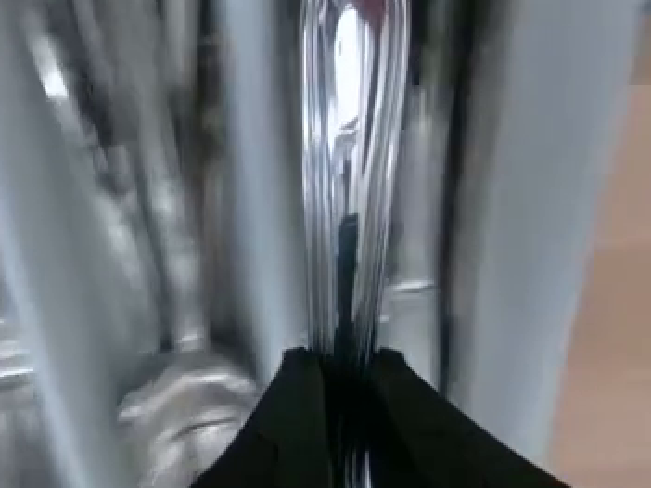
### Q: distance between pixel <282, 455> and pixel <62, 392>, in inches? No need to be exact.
Estimated: 4 in.

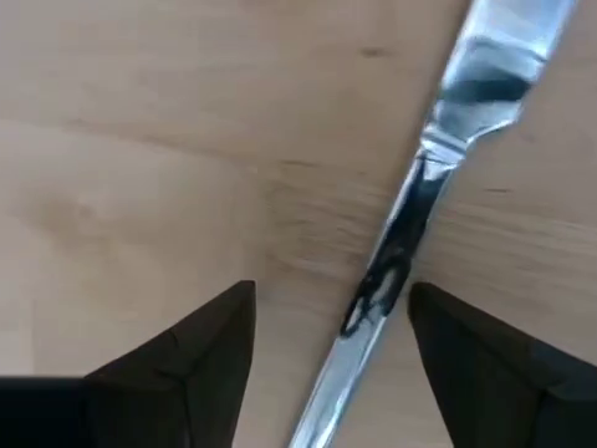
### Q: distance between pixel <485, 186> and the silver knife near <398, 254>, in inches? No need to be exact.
Estimated: 1 in.

